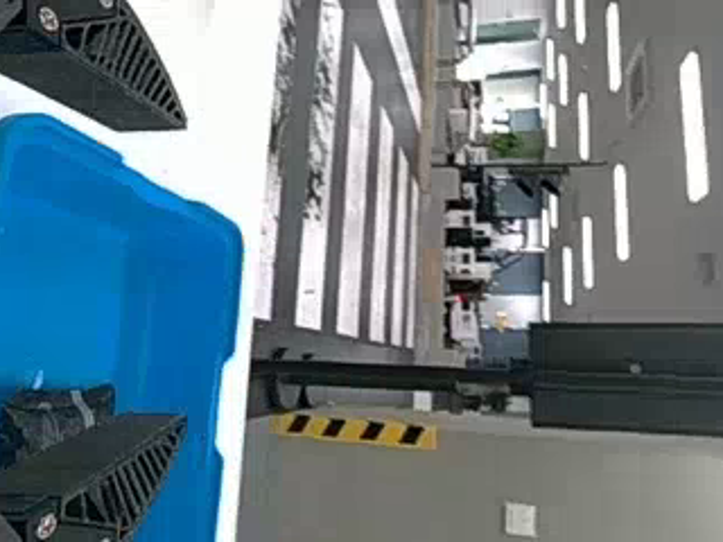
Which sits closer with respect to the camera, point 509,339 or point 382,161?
point 382,161

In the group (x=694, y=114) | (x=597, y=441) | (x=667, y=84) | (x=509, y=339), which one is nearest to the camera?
(x=597, y=441)

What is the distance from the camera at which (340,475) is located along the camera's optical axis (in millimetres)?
2338

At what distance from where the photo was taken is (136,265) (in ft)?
1.387

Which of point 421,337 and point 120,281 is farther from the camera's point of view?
point 421,337

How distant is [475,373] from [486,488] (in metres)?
0.910

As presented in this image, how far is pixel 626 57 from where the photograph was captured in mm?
5919

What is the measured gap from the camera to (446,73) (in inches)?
333.88

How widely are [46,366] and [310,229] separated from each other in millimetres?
2589

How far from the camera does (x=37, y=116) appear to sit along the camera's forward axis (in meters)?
0.251

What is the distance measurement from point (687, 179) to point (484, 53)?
6685 mm

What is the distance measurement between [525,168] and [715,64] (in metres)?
3.096

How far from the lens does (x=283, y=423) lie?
2.463m

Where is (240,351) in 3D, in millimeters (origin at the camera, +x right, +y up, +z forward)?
(-149, -99, 606)

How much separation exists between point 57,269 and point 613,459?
2.283m

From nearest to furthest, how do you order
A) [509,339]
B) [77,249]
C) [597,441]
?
[77,249] → [597,441] → [509,339]

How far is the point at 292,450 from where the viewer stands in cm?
242.3

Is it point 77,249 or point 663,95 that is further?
point 663,95

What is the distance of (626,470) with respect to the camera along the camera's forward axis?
6.684 feet

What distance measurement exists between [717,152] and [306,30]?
10.768ft

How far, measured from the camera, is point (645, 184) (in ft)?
18.083

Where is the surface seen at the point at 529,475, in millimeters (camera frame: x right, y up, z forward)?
(735, -895, 2130)

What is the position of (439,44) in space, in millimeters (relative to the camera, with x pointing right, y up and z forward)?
(1280, 3738, 8006)
